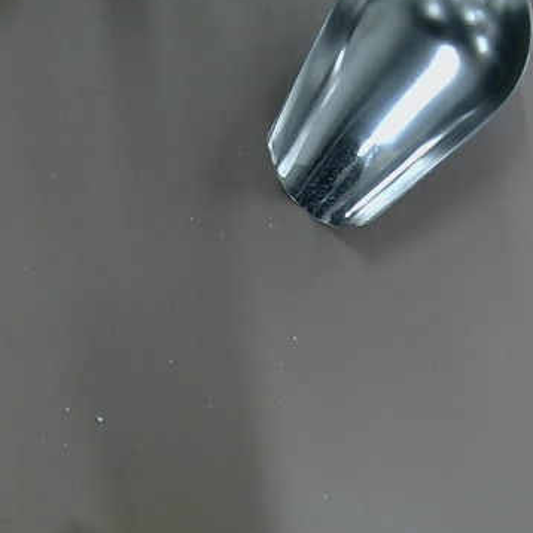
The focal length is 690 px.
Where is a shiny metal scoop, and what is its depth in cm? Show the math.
Pixel: (414, 60)
Edge pixels: (316, 41), (474, 130)
Apparent span = √((474 − 316)² + (130 − 41)²) = 181 px
Actual span ≈ 9.0 cm
Depth = focal length × actual span ÷ apparent span = 690 × 9.0 ÷ 181 = 34.3 cm
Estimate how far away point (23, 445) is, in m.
0.39
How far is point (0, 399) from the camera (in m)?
0.39
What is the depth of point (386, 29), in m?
0.34
